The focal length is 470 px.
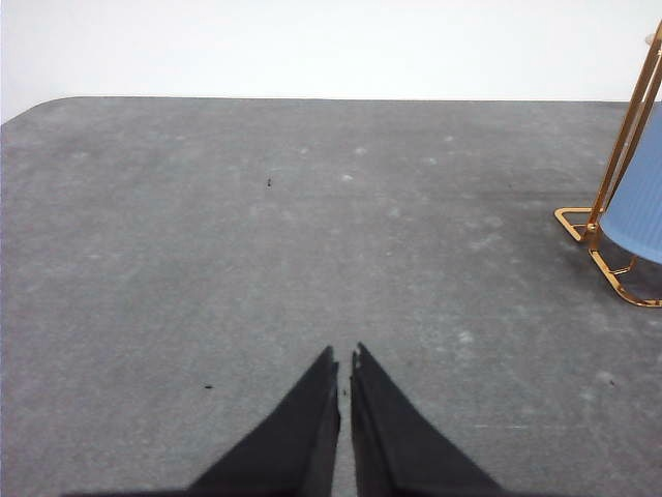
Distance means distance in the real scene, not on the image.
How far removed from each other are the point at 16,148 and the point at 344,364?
0.56m

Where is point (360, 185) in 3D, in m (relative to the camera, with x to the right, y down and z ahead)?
(0.016, -0.060, 0.454)

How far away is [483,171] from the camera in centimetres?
48.5

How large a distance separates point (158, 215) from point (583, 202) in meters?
0.38

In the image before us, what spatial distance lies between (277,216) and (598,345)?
0.838 feet

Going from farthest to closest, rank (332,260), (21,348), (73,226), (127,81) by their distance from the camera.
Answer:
(127,81) → (73,226) → (332,260) → (21,348)

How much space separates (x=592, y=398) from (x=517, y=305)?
0.07 meters

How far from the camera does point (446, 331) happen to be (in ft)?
0.95

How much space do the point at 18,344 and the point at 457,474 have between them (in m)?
0.29

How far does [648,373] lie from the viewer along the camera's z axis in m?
0.26

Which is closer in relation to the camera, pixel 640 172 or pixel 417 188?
pixel 640 172

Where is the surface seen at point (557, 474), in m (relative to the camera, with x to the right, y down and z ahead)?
(0.096, 0.102, 0.213)

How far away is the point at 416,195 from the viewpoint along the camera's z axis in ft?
1.45

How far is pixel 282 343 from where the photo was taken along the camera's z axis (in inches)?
10.99

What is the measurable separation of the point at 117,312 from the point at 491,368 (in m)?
0.23

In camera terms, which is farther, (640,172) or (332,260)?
(332,260)

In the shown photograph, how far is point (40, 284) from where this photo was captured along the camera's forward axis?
0.32m

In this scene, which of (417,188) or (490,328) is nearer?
(490,328)

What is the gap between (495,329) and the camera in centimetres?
29.2

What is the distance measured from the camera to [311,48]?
25.61 inches

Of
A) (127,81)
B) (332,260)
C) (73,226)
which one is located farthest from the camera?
(127,81)

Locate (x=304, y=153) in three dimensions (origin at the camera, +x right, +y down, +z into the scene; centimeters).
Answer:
(-4.4, -10.4, 51.7)

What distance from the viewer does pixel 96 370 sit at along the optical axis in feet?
0.85
